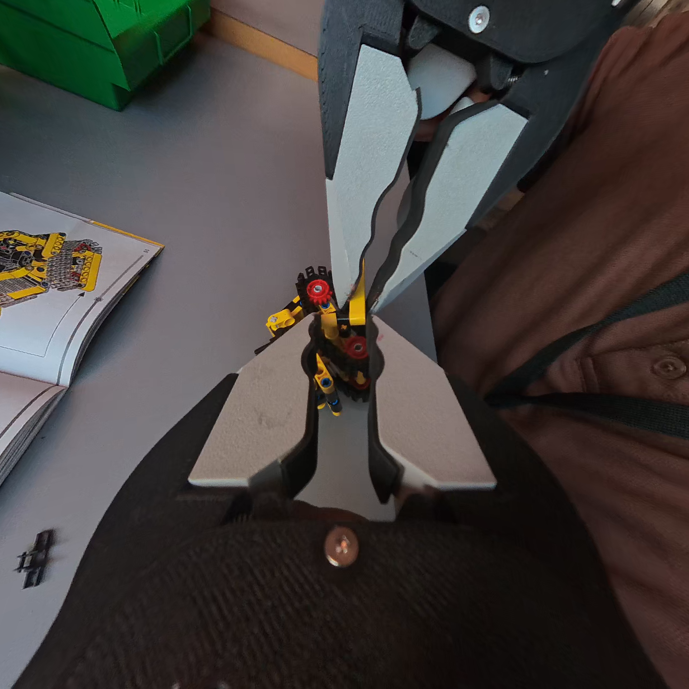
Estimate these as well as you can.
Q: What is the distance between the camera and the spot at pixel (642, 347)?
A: Around 15.4 centimetres.
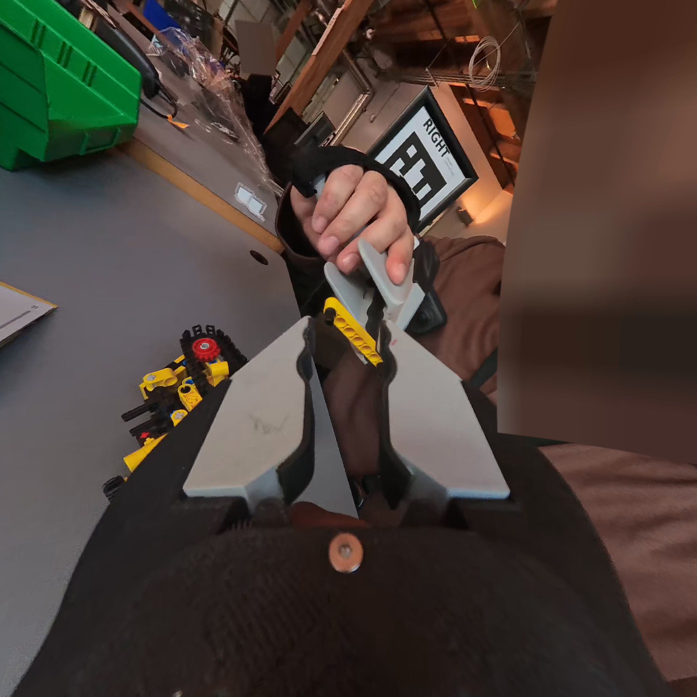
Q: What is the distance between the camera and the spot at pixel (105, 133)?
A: Around 31.5 centimetres.
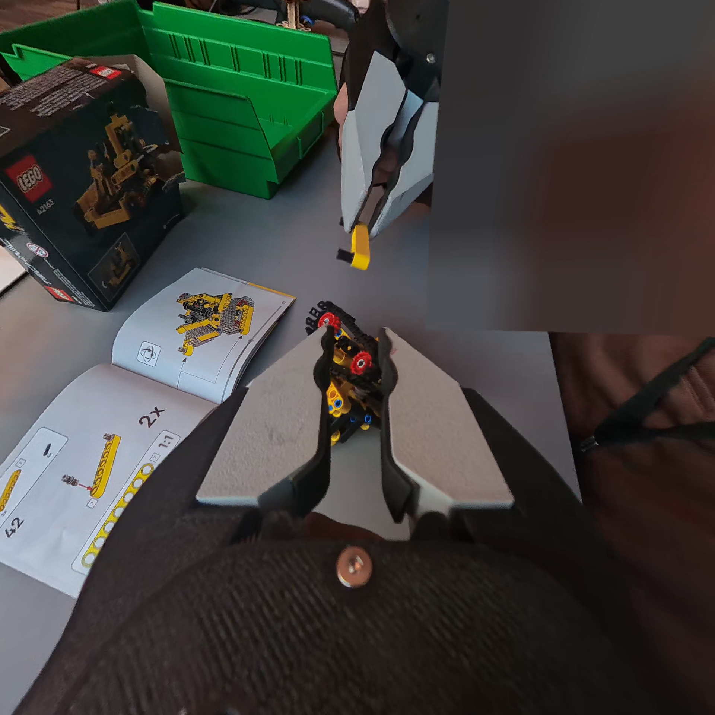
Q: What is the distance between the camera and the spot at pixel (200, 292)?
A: Around 26.4 centimetres.
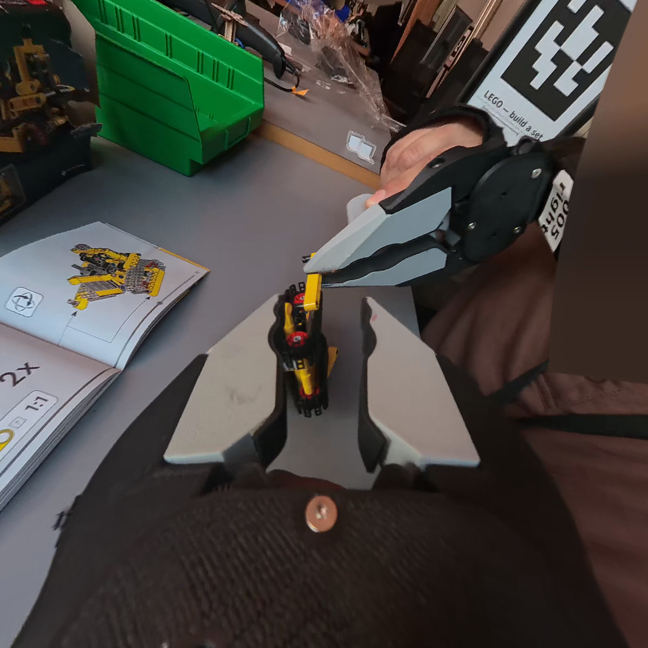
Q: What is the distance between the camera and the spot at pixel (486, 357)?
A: Around 25.4 centimetres.
